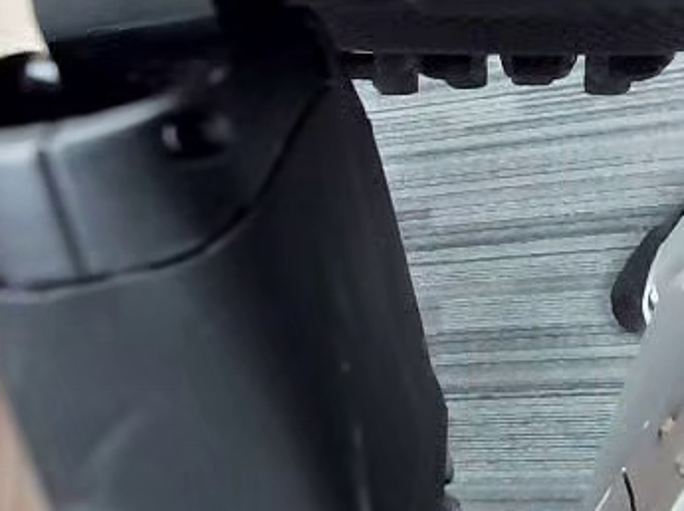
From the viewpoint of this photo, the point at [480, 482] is 60.8 centimeters away.
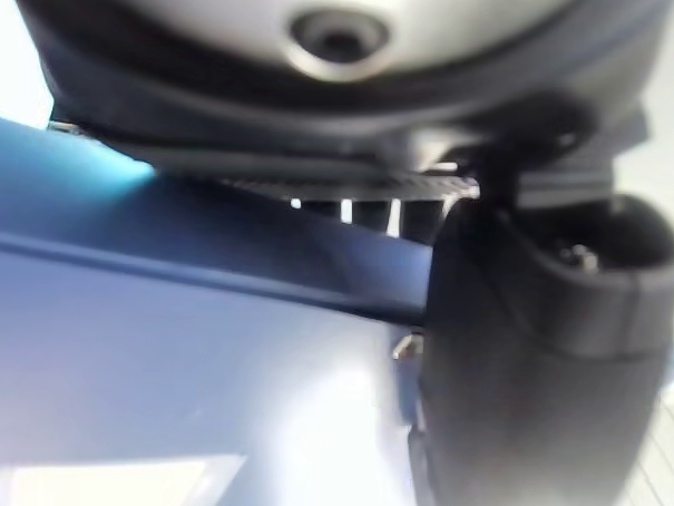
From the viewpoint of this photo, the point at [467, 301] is 5.4 centimeters away.
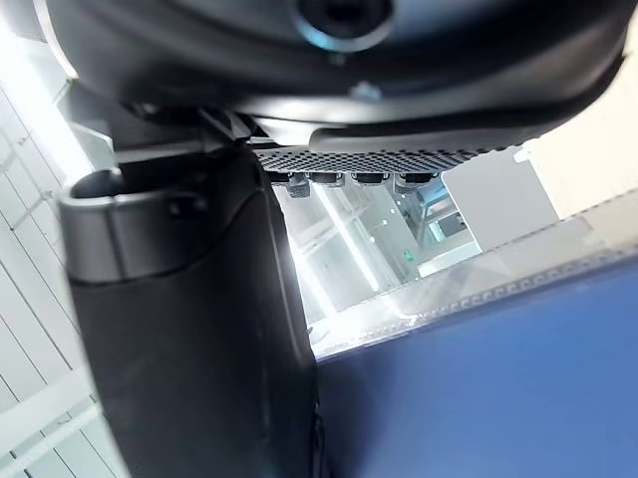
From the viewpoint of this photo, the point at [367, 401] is 7.9 centimeters away.
